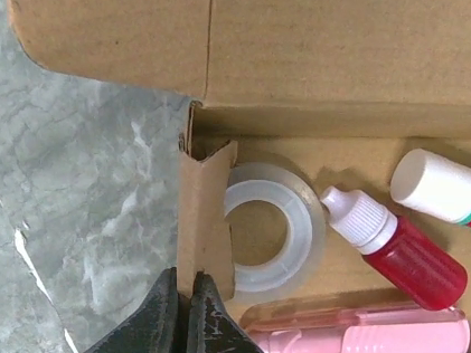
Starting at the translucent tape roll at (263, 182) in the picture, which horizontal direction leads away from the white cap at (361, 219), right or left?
left
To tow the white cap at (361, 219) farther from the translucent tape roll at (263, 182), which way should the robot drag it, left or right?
right
